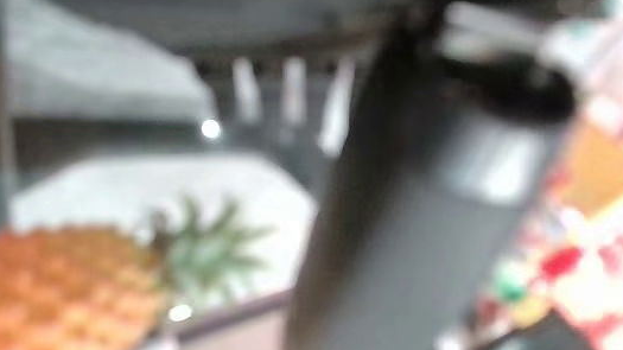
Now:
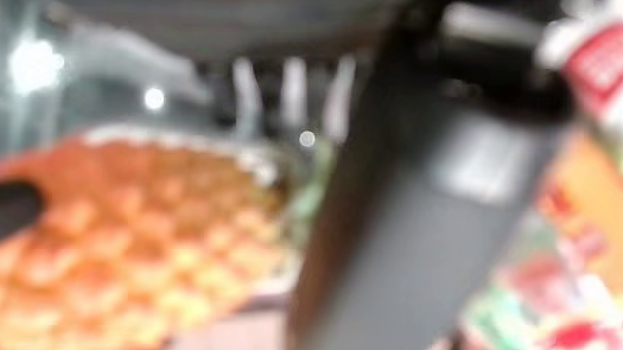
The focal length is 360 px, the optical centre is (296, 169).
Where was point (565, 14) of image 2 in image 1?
on the gripper
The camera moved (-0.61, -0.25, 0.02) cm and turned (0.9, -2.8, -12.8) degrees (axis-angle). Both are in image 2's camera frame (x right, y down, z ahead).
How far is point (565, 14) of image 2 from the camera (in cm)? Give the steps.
In image 1: it moves with the camera, so can't triangulate
Estimated depth: about 5.2 cm
